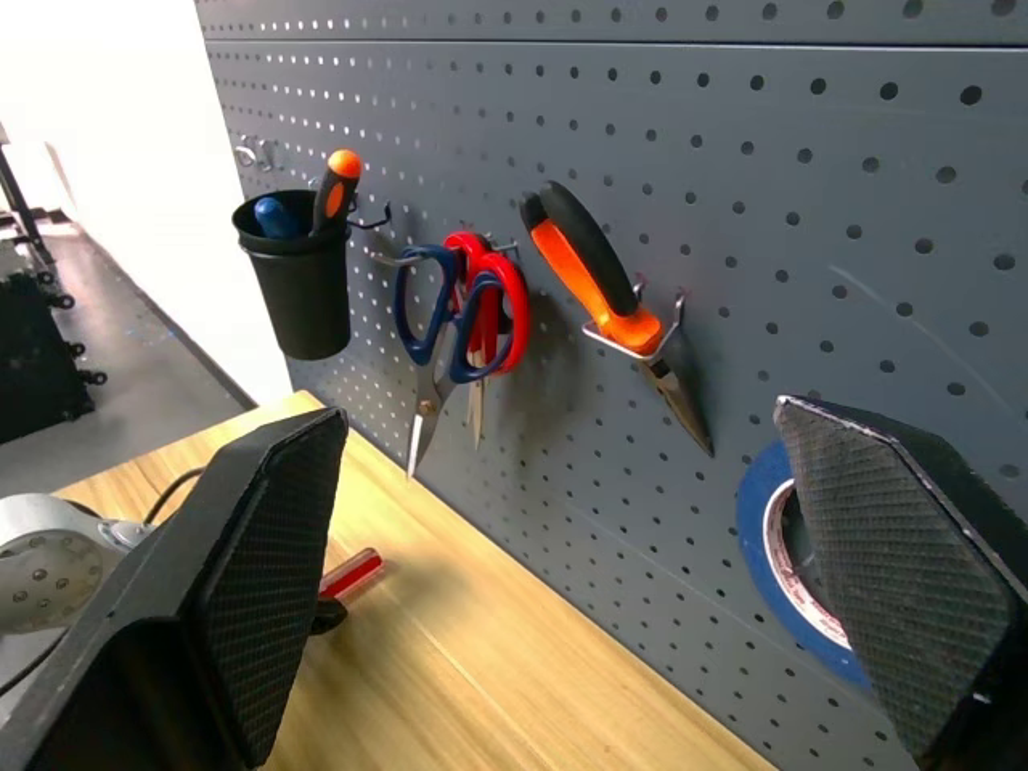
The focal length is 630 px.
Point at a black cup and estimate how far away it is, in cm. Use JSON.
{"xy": [301, 272], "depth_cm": 45.1}
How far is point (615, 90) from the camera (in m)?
0.284
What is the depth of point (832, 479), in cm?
8.9
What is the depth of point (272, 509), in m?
0.074
